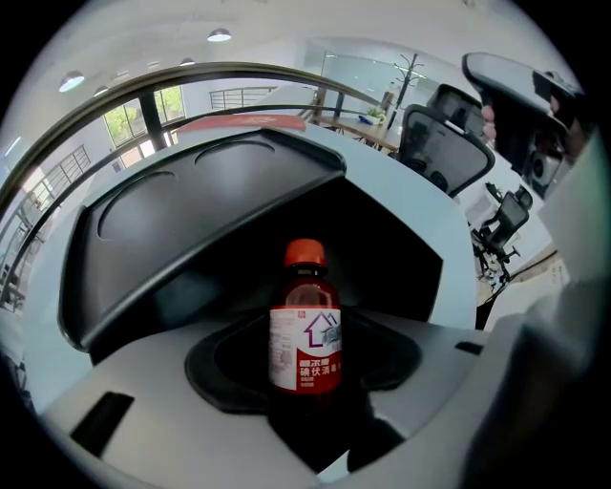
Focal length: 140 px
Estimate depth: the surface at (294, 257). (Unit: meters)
0.094
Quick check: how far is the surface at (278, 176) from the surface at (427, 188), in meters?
0.459
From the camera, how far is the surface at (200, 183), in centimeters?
9.6
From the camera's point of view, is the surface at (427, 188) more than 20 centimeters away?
Yes
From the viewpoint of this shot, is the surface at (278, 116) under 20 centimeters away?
No
